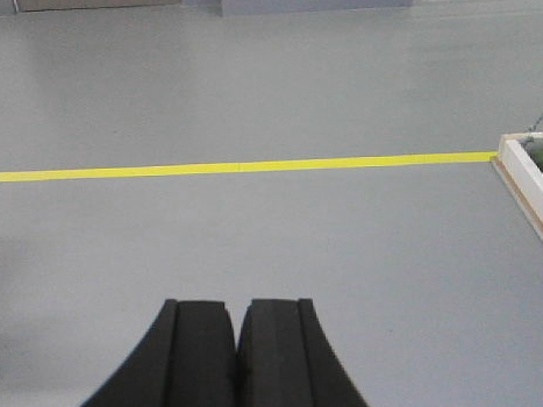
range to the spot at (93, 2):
3181 mm
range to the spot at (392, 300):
1323 mm
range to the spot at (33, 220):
1620 mm
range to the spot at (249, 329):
117 mm
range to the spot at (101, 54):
2637 mm
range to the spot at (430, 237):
1494 mm
